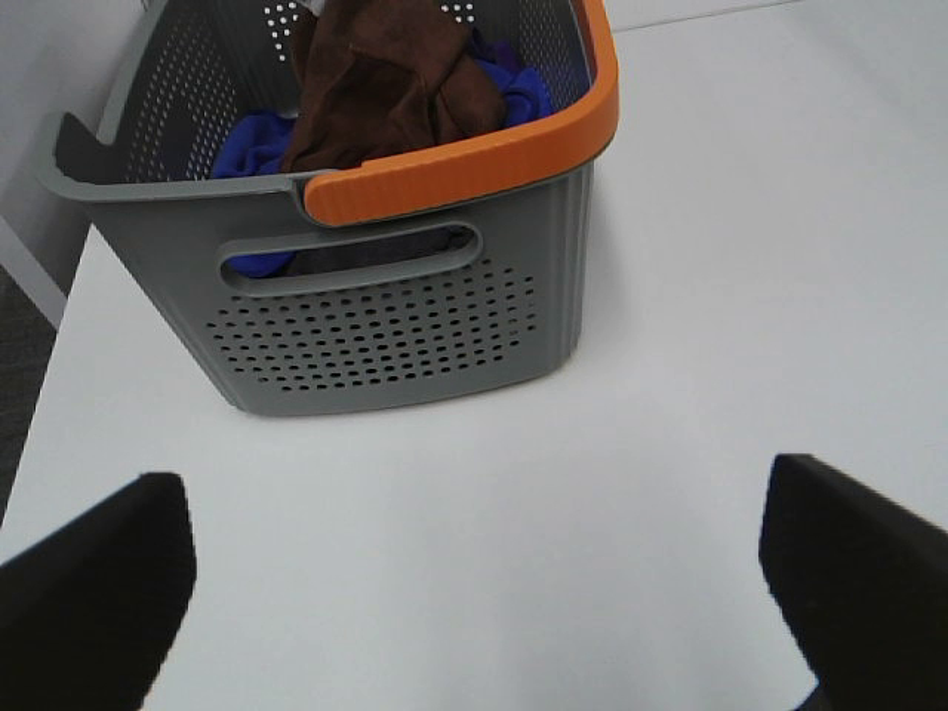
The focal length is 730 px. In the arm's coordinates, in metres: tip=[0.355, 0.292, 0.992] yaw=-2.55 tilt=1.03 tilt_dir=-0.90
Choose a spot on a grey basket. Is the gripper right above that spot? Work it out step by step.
Grey basket: pixel (482, 314)
Where the gripper would land: below the picture
Error right in the picture ≈ -0.013 m
Error up in the picture ≈ 0.191 m
Picture right, in the arm's axes = (cos(yaw), sin(yaw)) = (cos(-2.55), sin(-2.55)) = (-0.830, -0.558)
Picture up, in the arm's axes = (-sin(yaw), cos(yaw)) = (0.558, -0.830)
Move = error right * picture right + error up * picture up = -0.013 * (-0.830, -0.558) + 0.191 * (0.558, -0.830) = (0.117, -0.151) m
New position = tip + move = (0.355, 0.292) + (0.117, -0.151) = (0.472, 0.141) m
Distance to move = sqrt(0.117^2 + (-0.151)^2) = 0.191 m
Lined up (within 0.02 m)? 0.191 >= 0.02, so no
